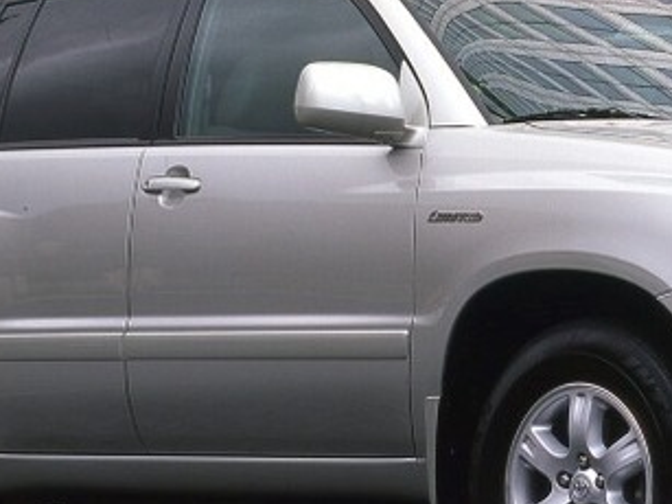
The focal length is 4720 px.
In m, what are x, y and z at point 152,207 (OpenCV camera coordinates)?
(-0.54, -0.13, 13.91)

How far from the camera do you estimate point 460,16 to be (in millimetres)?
13526

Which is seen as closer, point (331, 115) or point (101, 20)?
point (331, 115)

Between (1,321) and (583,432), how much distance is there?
3.08m

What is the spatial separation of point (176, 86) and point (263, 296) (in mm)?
1157

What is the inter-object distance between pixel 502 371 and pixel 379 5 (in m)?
1.32

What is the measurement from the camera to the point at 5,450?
14.7 m

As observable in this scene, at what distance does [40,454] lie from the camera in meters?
14.6

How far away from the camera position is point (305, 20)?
13.9 metres

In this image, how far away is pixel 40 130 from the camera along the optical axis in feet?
49.0

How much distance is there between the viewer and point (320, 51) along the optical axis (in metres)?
13.7

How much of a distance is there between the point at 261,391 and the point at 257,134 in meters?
0.82

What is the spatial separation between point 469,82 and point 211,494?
5.27 ft

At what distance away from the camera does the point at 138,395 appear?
13944 mm

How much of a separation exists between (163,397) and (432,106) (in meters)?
1.40

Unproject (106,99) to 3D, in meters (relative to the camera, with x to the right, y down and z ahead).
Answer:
(-0.71, -0.47, 14.63)

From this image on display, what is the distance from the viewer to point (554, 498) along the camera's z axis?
40.0ft

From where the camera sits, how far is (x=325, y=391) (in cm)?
1313

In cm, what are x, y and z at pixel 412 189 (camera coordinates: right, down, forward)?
(21, -17, 1285)
